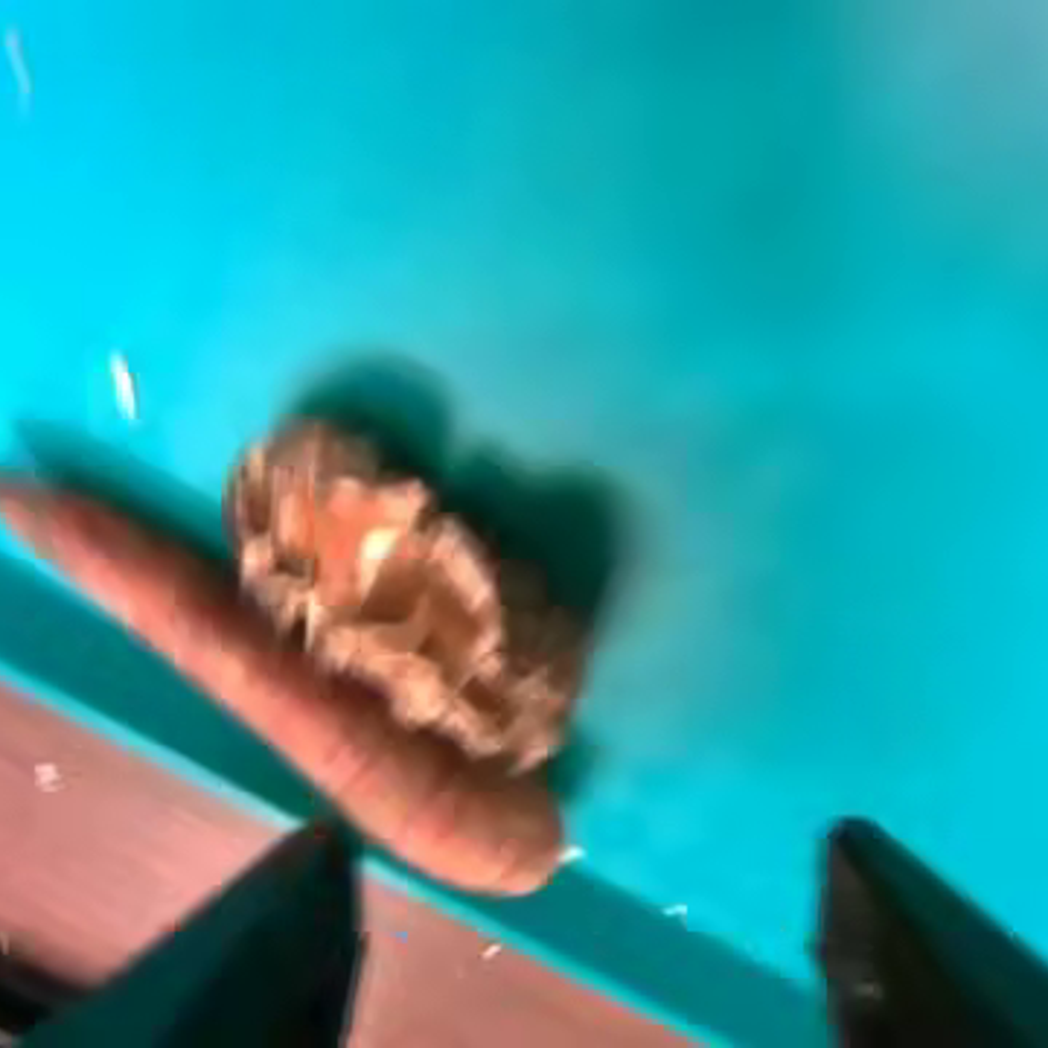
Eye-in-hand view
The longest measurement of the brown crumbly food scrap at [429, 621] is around 67 millimetres.
